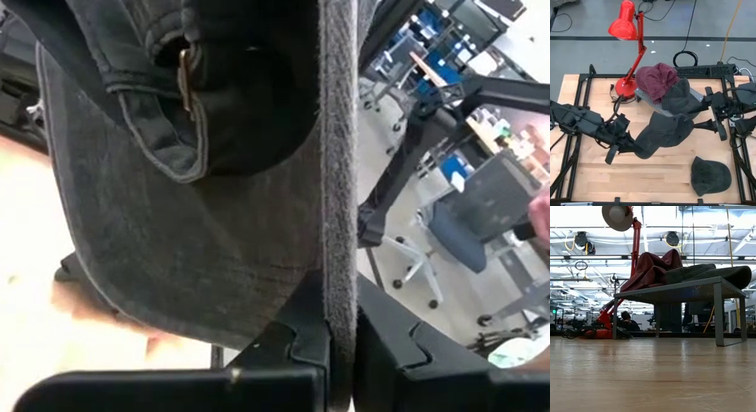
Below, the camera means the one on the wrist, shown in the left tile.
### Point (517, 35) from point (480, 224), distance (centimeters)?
Around 301.0 centimeters, point to point.

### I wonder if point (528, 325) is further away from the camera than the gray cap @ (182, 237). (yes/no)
yes

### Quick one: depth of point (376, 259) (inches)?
Looks like 124.9 inches.

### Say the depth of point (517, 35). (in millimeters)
4618 millimeters from the camera.

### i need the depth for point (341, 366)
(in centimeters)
Around 7.9 centimeters.

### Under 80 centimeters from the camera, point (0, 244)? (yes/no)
yes

